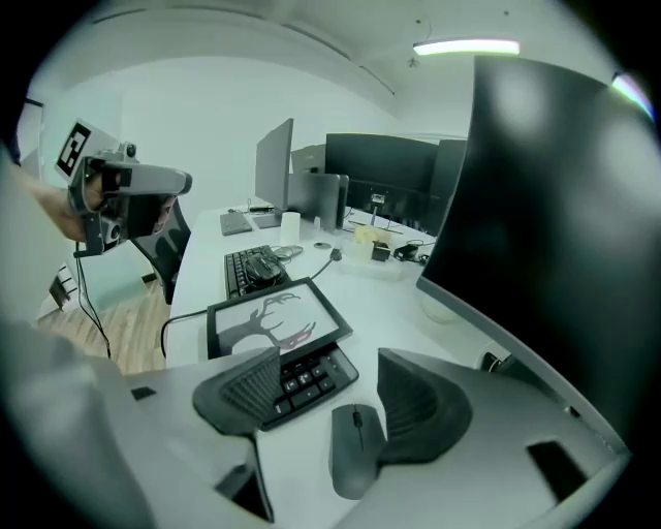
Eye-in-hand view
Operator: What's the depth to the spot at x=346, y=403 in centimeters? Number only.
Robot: 16.2
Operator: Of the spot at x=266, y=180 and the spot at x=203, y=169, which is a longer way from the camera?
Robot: spot at x=203, y=169
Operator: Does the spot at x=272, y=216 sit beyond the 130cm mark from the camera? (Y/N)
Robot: N
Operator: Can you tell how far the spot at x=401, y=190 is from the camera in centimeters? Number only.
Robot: 63.7
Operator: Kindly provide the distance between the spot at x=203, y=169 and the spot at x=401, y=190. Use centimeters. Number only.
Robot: 178.4
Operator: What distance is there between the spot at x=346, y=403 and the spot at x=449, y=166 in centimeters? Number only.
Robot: 71.0
